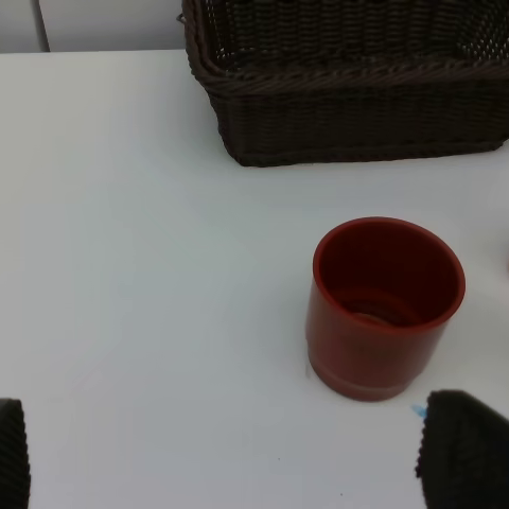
Operator: How far forward is the red cup located at (x=387, y=308), measured from the fingertips along where the gripper points?
Robot: 29.1 centimeters
Operator: Is the red cup located at (x=387, y=308) right of the gripper or left of it?
Robot: right
